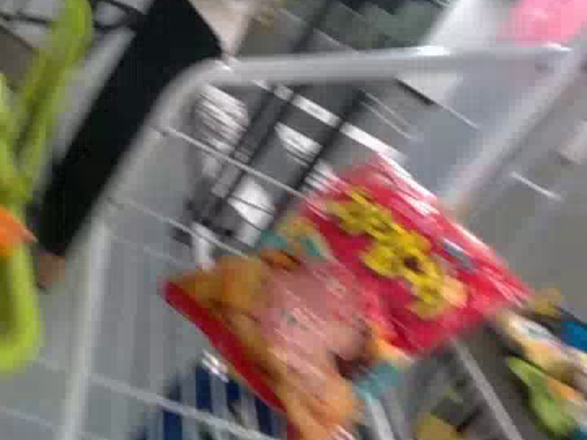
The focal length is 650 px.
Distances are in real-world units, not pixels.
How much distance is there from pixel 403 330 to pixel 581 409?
36.83 inches

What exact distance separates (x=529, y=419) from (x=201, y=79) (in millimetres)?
964

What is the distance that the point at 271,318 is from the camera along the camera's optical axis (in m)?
0.460

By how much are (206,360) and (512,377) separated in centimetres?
91.8

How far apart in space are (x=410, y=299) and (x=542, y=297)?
1.563 meters

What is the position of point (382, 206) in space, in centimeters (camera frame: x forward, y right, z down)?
(52.1, 6.9, -1.2)

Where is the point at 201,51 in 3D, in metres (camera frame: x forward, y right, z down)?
(1.805, -0.265, -0.485)

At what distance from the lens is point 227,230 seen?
2959mm

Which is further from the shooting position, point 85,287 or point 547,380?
point 547,380

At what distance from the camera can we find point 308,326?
45.8cm

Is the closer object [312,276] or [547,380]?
[312,276]

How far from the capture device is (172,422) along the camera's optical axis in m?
0.510

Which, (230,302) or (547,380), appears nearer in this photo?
(230,302)

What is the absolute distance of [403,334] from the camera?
46.9 cm

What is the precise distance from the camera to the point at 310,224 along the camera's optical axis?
50.7 centimetres

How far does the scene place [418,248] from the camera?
1.633 ft

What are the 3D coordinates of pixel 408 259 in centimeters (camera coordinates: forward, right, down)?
(49.1, 8.4, 2.9)

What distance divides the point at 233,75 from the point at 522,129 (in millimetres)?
251

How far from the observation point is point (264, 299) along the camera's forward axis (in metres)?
0.468

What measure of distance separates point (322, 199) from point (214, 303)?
0.413 ft

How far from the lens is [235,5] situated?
1760 mm
